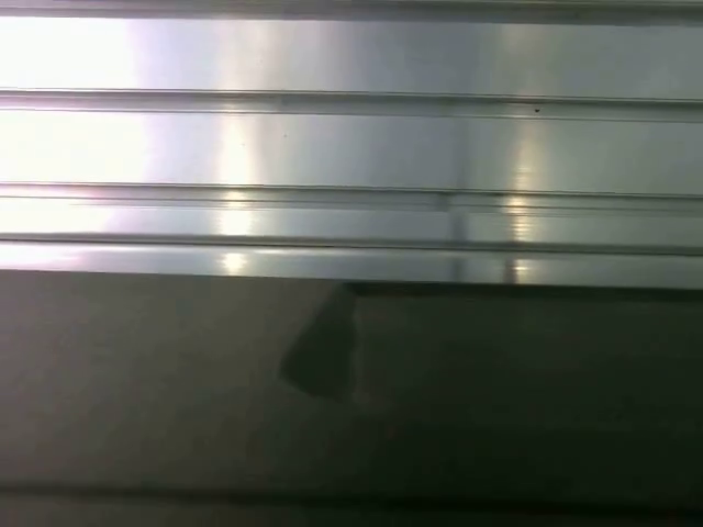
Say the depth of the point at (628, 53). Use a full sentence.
The z-distance from the camera to the point at (628, 53) is 0.180 m.
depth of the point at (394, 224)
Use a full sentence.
The camera's distance to the point at (394, 224) comes out to 0.200 m.
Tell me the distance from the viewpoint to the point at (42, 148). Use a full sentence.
From the lens, the point at (42, 148) is about 0.188 m away.
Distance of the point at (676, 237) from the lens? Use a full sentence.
As far as I can tell, the point at (676, 237) is 0.197 m from the camera.
